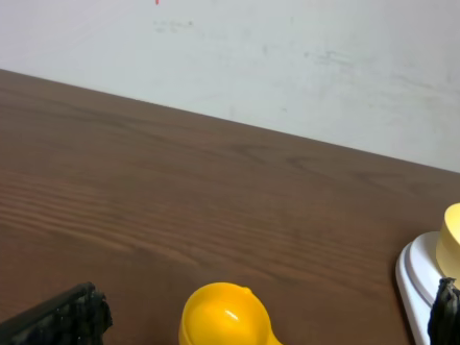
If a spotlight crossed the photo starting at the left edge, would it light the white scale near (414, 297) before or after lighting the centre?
after
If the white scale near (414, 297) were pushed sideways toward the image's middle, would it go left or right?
left
